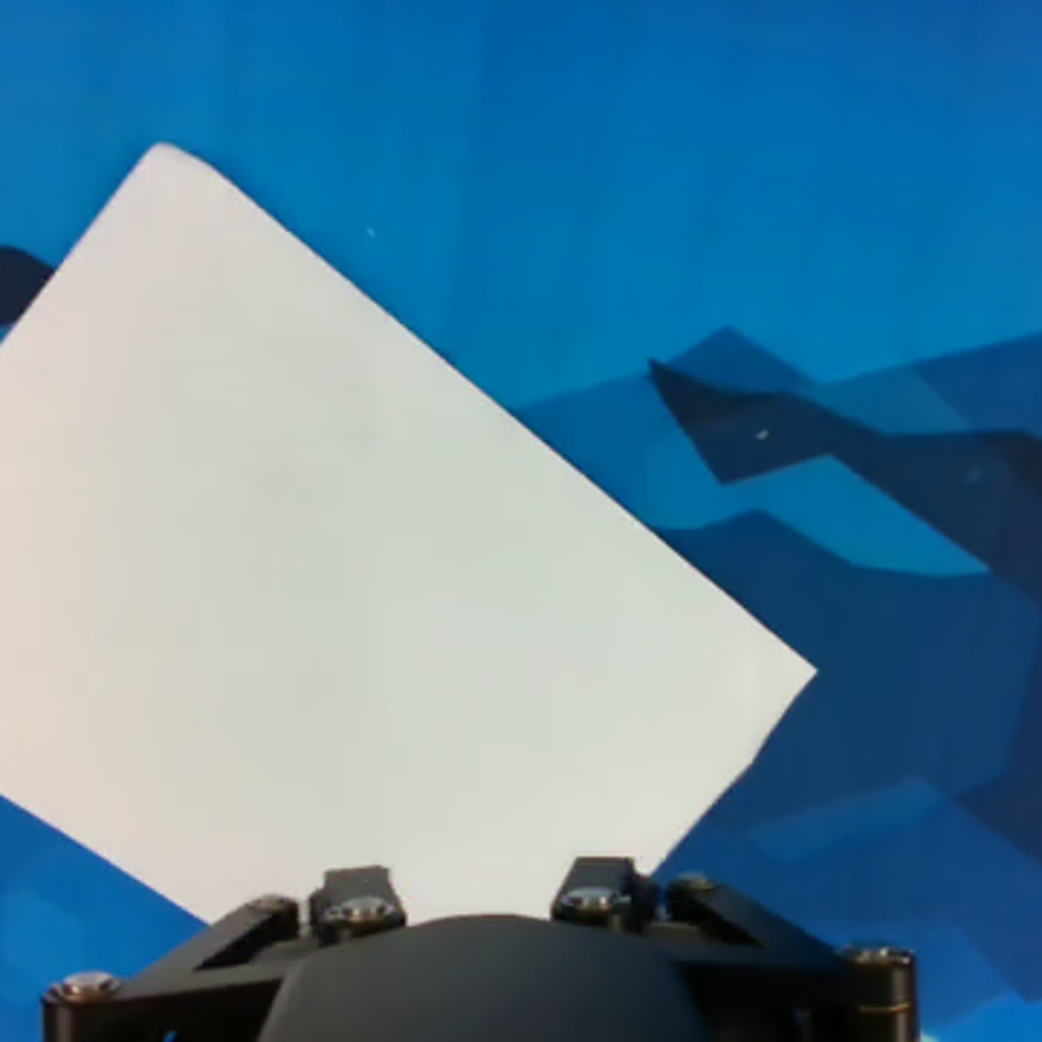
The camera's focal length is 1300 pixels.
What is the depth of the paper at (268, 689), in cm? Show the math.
Physical span ≈ 21.0 cm
Endpoints: (131, 869), (491, 401)
Span in the image = √((491 − 131)² + (869 − 401)²) = 590 px
Depth = focal length × physical span ÷ span in the image = 1300 × 21.0 ÷ 590 = 46.3 cm
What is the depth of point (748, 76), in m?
0.43
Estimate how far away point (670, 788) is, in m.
0.50
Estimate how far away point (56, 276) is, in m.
0.41
